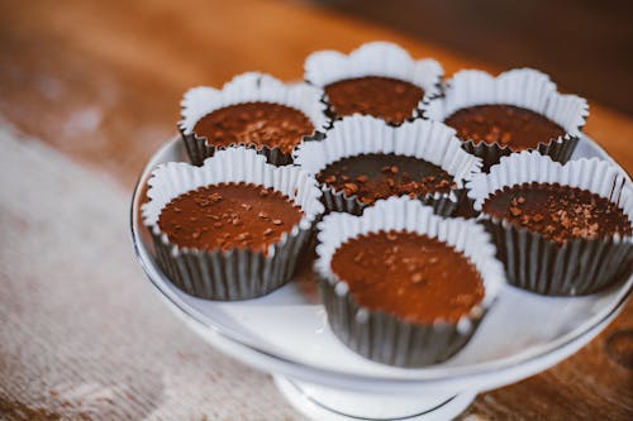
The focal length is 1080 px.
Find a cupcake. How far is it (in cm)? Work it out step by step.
Pixel: (405, 281)
Endpoints: (317, 263), (491, 298)
Span in pixels = sqrt((491 - 317)^2 + (298 - 263)^2) = 177 px
Real span: about 6.5 cm
Distance = focal length * real span / span in pixels = 1080 * 6.5 / 177 = 39.7 cm
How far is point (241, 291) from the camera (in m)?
0.400
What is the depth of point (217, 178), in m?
0.449
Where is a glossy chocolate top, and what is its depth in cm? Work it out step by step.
Pixel: (408, 276)
Endpoints: (333, 257), (482, 295)
Span in pixels = sqrt((482 - 333)^2 + (295 - 257)^2) = 154 px
Real span: about 5.6 cm
Distance = focal length * real span / span in pixels = 1080 * 5.6 / 154 = 39.3 cm
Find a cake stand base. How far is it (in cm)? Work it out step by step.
Pixel: (370, 403)
Endpoints: (284, 396), (463, 408)
Span in pixels = sqrt((463 - 284)^2 + (408 - 396)^2) = 179 px
Real span: about 7.1 cm
Distance = focal length * real span / span in pixels = 1080 * 7.1 / 179 = 42.8 cm
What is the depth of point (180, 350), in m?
0.466
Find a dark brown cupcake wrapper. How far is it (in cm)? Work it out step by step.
Pixel: (382, 324)
Endpoints: (317, 278), (496, 291)
Span in pixels = sqrt((496 - 317)^2 + (291 - 278)^2) = 179 px
Real span: about 6.3 cm
Distance = focal length * real span / span in pixels = 1080 * 6.3 / 179 = 38.0 cm
